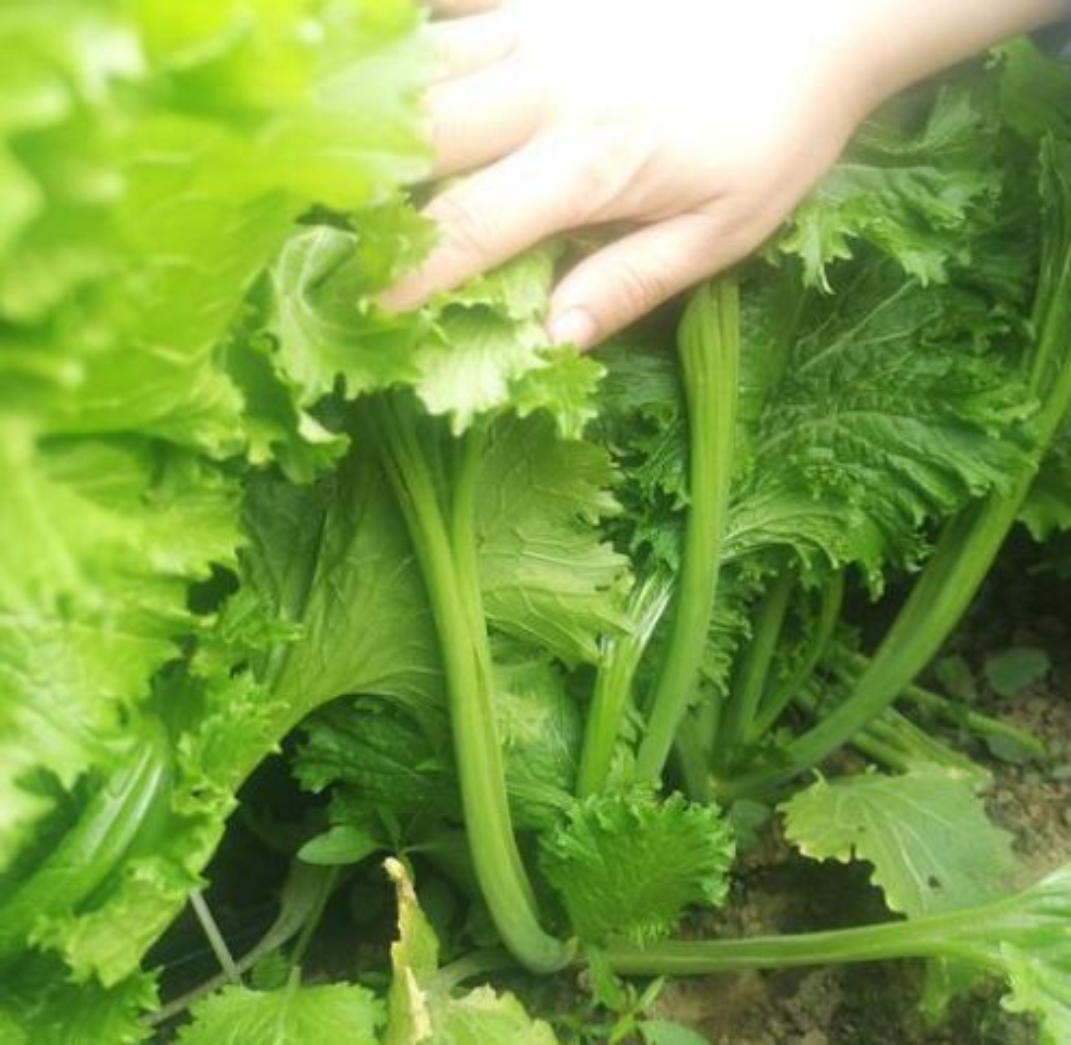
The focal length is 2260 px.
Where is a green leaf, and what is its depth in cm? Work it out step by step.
Pixel: (433, 340)
Opposite edges: (273, 280), (598, 379)
Apparent size = sqrt((598 - 273)^2 + (379 - 280)^2) = 340 px
Real size ≈ 8.9 cm
Distance = focal length * real size / apparent size = 2260 * 8.9 / 340 = 59.2 cm
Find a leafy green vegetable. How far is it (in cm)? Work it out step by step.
Pixel: (907, 836)
Opposite edges: (788, 801), (1015, 870)
Apparent size = sqrt((1015 - 788)^2 + (870 - 801)^2) = 237 px
Real size ≈ 8.0 cm
Distance = focal length * real size / apparent size = 2260 * 8.0 / 237 = 76.3 cm
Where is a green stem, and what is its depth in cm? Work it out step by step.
Pixel: (466, 682)
Opposite edges: (405, 405), (531, 968)
Apparent size = sqrt((531 - 405)^2 + (968 - 405)^2) = 577 px
Real size ≈ 17.4 cm
Distance = focal length * real size / apparent size = 2260 * 17.4 / 577 = 68.2 cm
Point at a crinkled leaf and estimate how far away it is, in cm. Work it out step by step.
Pixel: (879, 425)
Opposite edges: (734, 557), (987, 301)
Apparent size = sqrt((987 - 734)^2 + (557 - 301)^2) = 360 px
Real size ≈ 12.0 cm
Distance = focal length * real size / apparent size = 2260 * 12.0 / 360 = 75.3 cm
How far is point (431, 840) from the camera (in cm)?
75.8
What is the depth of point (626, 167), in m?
0.637
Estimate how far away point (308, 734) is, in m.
0.746
